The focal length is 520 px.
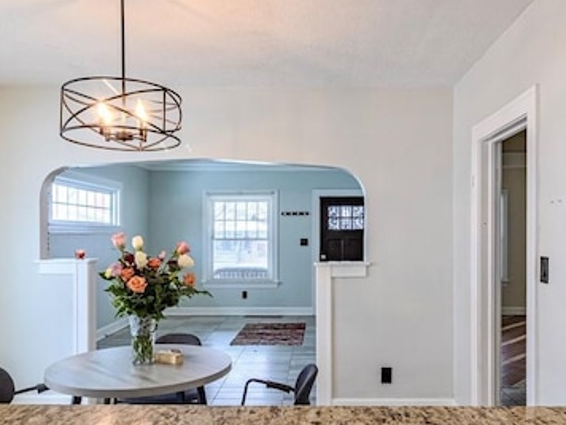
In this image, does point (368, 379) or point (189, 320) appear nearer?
point (368, 379)

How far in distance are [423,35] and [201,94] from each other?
1.73 metres

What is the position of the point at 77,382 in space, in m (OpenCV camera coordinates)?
(-0.98, 0.81, 2.41)

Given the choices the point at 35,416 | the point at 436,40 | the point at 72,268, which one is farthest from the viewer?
the point at 72,268

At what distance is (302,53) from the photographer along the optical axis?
10.6ft

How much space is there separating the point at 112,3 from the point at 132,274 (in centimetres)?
135

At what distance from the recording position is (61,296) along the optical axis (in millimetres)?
3929

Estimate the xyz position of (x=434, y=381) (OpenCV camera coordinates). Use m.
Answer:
(1.13, 1.27, 4.14)

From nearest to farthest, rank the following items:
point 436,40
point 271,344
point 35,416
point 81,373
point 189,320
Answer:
point 35,416, point 81,373, point 436,40, point 271,344, point 189,320

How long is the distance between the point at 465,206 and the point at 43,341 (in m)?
3.33

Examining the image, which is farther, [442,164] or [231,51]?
[442,164]

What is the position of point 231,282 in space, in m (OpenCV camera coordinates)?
(-0.89, 1.17, 8.71)

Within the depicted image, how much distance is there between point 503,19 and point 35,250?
3.50 metres

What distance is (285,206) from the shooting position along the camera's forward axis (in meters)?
8.73

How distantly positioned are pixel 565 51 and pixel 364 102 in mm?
1945

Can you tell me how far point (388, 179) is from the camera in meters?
4.15

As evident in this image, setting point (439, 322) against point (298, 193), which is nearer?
point (439, 322)

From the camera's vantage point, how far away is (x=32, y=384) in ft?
13.0

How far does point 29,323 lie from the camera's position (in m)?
3.92

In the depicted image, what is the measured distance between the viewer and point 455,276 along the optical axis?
412 cm

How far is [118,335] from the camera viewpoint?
711 centimetres

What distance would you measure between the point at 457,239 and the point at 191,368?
2330 mm

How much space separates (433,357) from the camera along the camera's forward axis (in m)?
4.14
